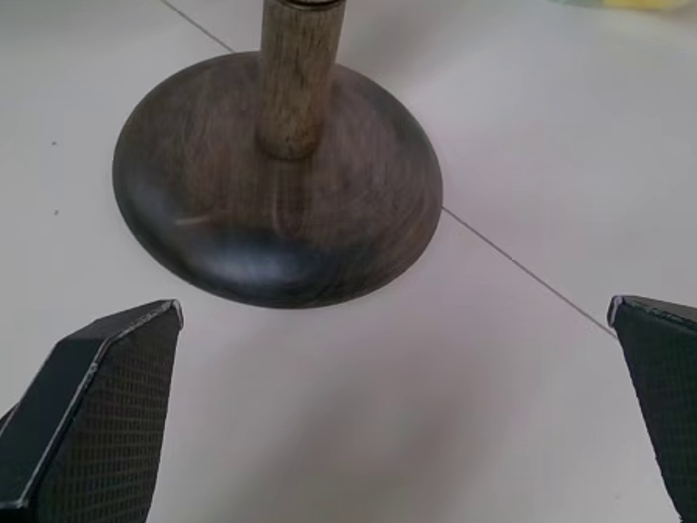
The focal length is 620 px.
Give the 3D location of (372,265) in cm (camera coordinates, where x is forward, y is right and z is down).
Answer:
(21.1, 0.8, 0.1)

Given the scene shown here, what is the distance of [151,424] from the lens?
0.09m

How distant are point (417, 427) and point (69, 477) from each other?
0.458 ft

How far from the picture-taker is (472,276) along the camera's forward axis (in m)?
0.23

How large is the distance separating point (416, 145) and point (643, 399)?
160 millimetres

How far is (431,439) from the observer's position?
0.19 metres

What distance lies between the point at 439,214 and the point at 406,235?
23 mm

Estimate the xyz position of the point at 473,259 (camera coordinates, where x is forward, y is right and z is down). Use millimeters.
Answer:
(233, 46, -1)

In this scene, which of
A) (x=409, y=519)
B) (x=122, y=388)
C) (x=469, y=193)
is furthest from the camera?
(x=469, y=193)

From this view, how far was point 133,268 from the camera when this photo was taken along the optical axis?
198 mm

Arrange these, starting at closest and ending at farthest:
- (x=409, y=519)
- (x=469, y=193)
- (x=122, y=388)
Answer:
(x=122, y=388)
(x=409, y=519)
(x=469, y=193)

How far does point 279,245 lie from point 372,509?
85 mm

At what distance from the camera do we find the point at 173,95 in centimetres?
22.8

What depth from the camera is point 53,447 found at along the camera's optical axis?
2.32 inches

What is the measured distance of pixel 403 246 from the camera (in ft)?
0.72

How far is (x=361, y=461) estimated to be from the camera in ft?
0.58

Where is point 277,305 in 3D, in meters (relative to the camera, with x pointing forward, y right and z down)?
(0.198, -0.023, 0.014)

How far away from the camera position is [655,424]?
9.3 cm

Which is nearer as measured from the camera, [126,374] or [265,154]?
[126,374]

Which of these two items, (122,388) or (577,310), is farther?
(577,310)

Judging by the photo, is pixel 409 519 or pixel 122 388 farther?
pixel 409 519

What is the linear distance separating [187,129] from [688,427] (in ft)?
0.60

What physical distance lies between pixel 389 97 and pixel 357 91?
1.5 cm
